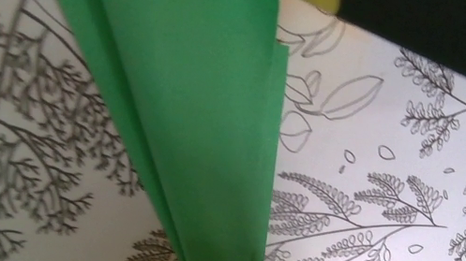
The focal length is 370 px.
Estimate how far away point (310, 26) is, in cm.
8.4
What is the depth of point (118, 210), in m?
0.07
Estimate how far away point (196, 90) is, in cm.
7.5
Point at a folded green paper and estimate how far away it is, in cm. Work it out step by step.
Location: (204, 120)
Edge pixels: (120, 134), (286, 58)
Size in pixels = sqrt((286 - 120)^2 + (134 - 58)^2) = 183 px
Physical size ≈ 4.0 cm
Distance = focal length * physical size / size in pixels = 370 * 4.0 / 183 = 8.1 cm
